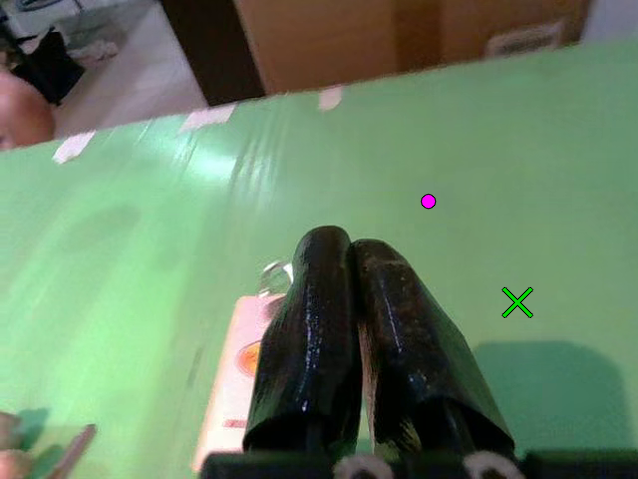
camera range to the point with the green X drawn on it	17.3 cm.
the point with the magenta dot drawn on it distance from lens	22.7 cm.
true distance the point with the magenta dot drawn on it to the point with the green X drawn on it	7.7 cm.
